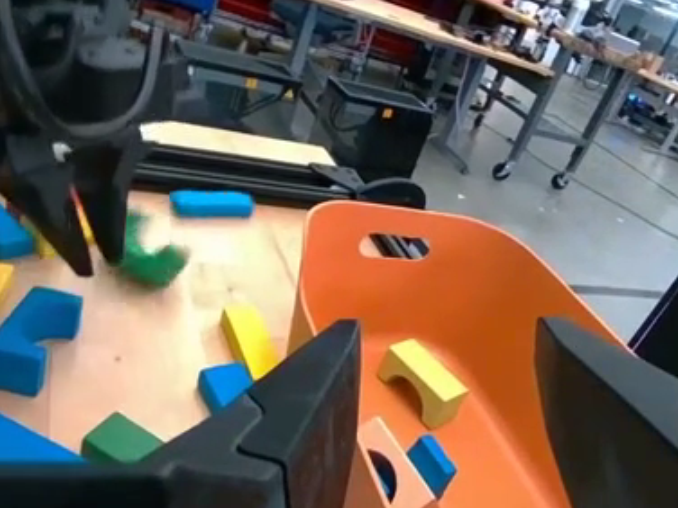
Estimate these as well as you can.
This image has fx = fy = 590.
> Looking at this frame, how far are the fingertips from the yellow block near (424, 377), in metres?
0.309
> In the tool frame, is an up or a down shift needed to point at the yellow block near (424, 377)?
down
